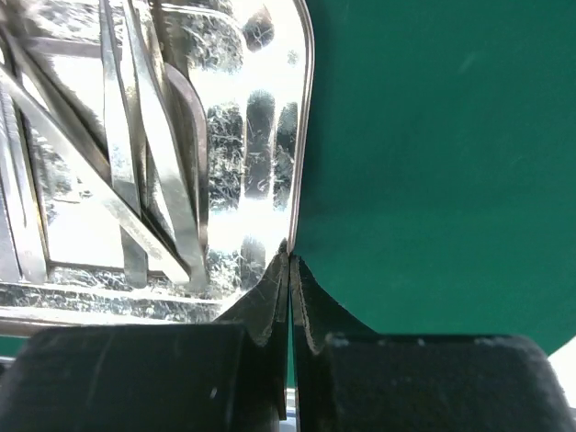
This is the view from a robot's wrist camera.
Pick the farther one: the surface at (564, 63) or the surface at (204, 273).
(A) the surface at (564, 63)
(B) the surface at (204, 273)
B
Of the surface at (135, 129) and the surface at (159, 414), which lies nearer to the camera?
(A) the surface at (159, 414)
(B) the surface at (135, 129)
A
how far is it the surface at (416, 137) to the surface at (389, 165)
(A) 0.031 metres
(B) 0.064 metres
(C) 0.015 metres
C
Tell me the distance from the camera to the surface at (299, 207).
(A) 0.164 metres
(B) 0.663 metres
(C) 0.330 metres
A
If I drew a straight line from the surface at (204, 273) to the surface at (159, 414), how long would it be?
(A) 0.451 metres
(B) 0.139 metres
(C) 0.250 metres
B
Let me know the depth of the surface at (416, 137).
(A) 0.065 metres
(B) 0.279 metres
(C) 0.134 metres
(D) 0.031 metres
C
I want to know how far the surface at (389, 165) is from the camera.
(A) 0.077 metres
(B) 0.144 metres
B
